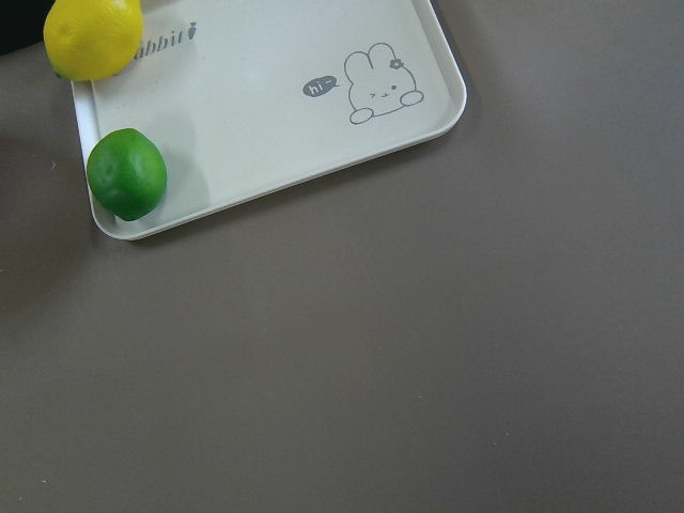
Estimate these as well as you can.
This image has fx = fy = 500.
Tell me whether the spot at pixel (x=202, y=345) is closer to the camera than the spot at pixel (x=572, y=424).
Nope.
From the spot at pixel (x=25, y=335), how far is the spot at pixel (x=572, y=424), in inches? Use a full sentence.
The segment joining the spot at pixel (x=25, y=335) and the spot at pixel (x=572, y=424) has a length of 16.2 inches.
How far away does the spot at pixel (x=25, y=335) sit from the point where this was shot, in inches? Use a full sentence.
The scene depth at the spot at pixel (x=25, y=335) is 15.6 inches.
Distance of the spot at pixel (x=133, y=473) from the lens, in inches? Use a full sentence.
The distance from the camera to the spot at pixel (x=133, y=473) comes out to 14.1 inches.
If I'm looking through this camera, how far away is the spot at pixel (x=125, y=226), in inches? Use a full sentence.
In this image, the depth of the spot at pixel (x=125, y=226) is roughly 15.8 inches.
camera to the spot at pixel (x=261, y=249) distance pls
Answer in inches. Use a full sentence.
The spot at pixel (x=261, y=249) sits 15.0 inches from the camera.
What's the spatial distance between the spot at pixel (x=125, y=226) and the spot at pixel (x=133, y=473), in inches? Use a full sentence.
The estimated distance from the spot at pixel (x=133, y=473) to the spot at pixel (x=125, y=226) is 7.4 inches.
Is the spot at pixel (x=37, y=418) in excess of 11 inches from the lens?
Yep.
